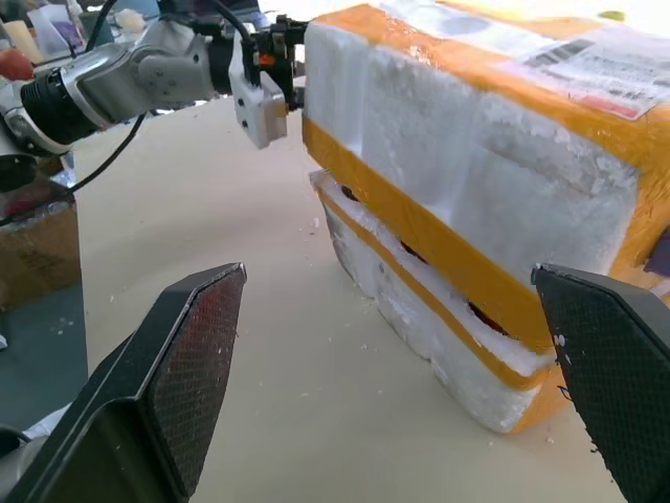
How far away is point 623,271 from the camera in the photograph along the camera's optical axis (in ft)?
0.49

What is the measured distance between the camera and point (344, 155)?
11.56 inches

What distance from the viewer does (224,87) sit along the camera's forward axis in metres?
0.36

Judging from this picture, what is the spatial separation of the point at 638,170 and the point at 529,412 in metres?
0.19

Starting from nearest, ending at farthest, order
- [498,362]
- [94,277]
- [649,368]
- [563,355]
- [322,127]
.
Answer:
[649,368] < [563,355] < [498,362] < [322,127] < [94,277]

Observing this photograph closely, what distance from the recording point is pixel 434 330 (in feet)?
0.92

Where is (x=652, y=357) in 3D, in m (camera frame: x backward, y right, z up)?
(-0.062, 0.049, -0.016)

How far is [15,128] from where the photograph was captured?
1.181 ft

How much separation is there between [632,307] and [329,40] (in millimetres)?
245

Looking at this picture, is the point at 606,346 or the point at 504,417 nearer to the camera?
the point at 606,346

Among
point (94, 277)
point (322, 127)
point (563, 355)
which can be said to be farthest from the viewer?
point (94, 277)

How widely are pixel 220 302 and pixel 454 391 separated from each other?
257mm

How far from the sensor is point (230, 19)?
32.5cm

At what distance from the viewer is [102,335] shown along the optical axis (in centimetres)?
40.7

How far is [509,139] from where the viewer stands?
0.16m

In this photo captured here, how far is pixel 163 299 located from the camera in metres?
0.07

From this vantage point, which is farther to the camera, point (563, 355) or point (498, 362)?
point (498, 362)

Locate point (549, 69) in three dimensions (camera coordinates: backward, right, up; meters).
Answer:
(-0.168, 0.090, 0.074)

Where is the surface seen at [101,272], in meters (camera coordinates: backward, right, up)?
(-0.475, -0.265, -0.026)

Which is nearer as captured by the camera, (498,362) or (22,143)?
(498,362)

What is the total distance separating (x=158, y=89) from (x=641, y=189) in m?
0.36
